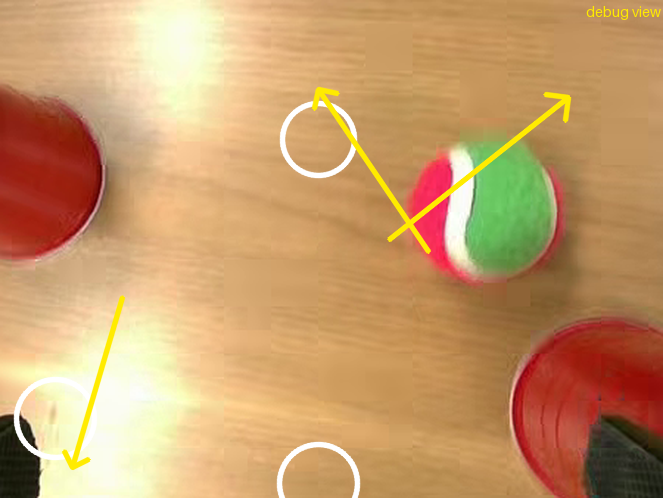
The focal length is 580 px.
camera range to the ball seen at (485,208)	9 inches
